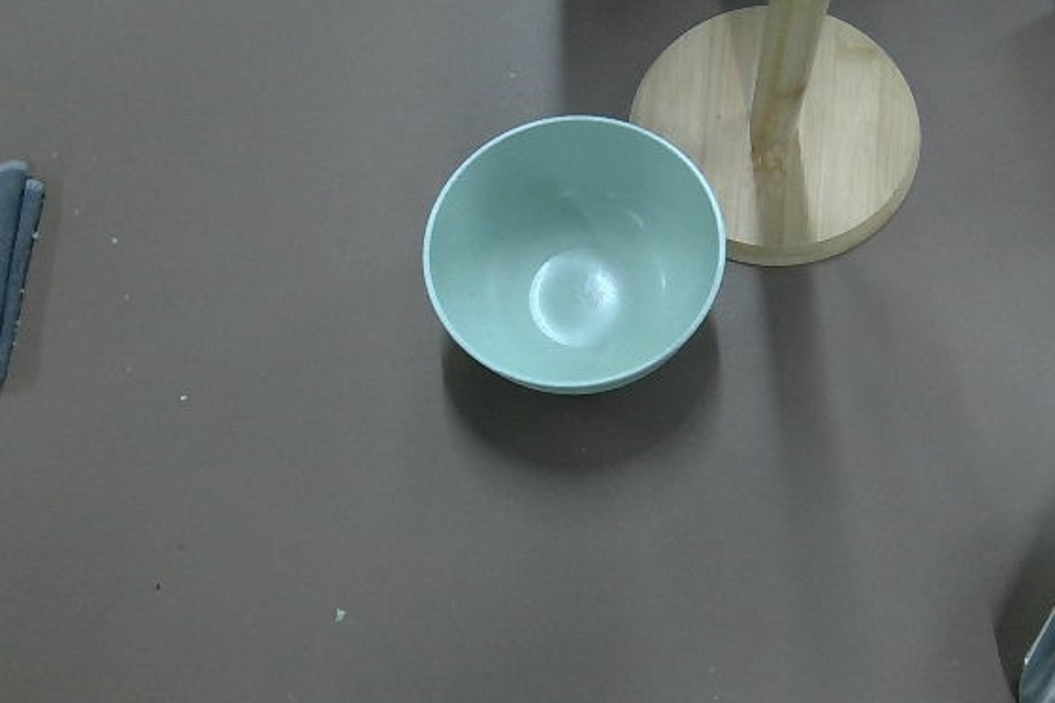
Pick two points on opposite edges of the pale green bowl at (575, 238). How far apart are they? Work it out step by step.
Real size ≈ 13.3 cm
Opposite edges: (424, 255), (724, 255)
Apparent size = 724 − 424 = 300 px
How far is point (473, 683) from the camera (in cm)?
38.7
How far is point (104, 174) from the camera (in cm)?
47.4
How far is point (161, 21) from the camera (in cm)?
50.1
